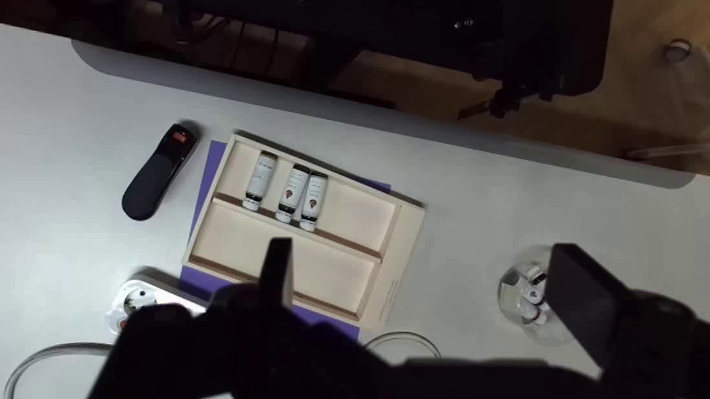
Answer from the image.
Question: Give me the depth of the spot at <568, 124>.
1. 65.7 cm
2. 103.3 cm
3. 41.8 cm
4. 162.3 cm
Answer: 4

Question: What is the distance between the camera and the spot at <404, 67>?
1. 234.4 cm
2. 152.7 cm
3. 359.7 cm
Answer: 2

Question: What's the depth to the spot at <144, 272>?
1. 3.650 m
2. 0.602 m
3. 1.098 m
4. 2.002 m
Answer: 2

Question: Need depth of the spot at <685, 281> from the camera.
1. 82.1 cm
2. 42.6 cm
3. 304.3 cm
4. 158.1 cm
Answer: 1

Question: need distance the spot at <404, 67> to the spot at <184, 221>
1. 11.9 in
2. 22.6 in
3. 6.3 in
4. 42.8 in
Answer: 4

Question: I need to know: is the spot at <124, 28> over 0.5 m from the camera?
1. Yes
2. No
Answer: 1

